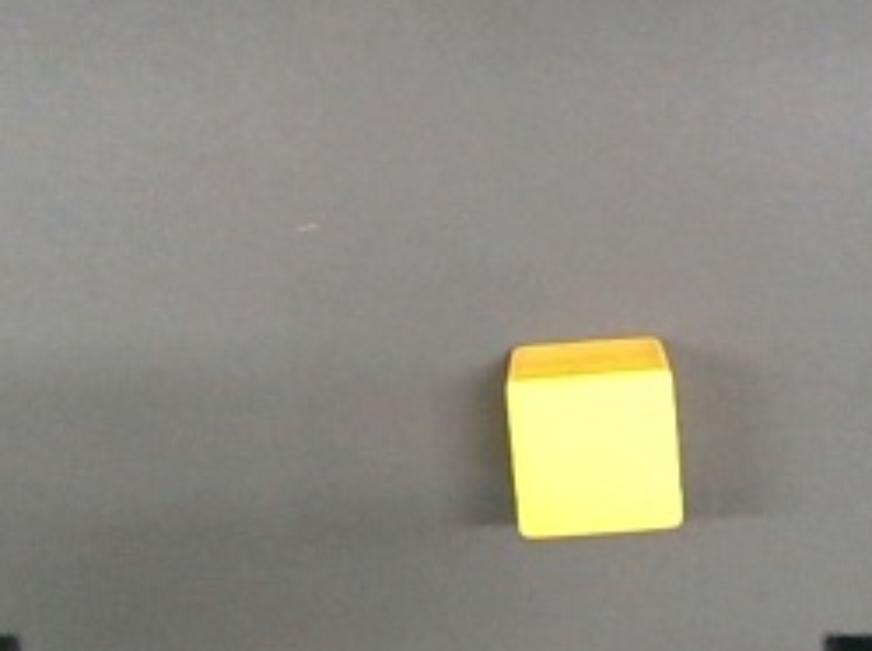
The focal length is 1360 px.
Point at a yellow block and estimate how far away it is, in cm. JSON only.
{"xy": [590, 400], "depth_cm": 40.9}
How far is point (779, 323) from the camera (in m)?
0.45
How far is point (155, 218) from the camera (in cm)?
46.1
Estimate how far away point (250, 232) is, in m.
0.46
